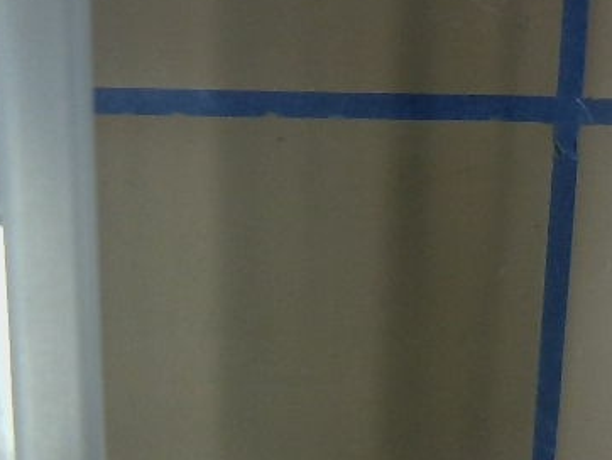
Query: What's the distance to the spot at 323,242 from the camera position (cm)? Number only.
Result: 31.6
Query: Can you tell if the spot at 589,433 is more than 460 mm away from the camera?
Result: no
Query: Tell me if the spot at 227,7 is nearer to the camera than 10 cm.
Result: no
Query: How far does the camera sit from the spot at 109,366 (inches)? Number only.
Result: 12.9
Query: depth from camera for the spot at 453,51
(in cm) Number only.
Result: 30.2
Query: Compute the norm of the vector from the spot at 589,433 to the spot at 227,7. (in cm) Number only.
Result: 22.7
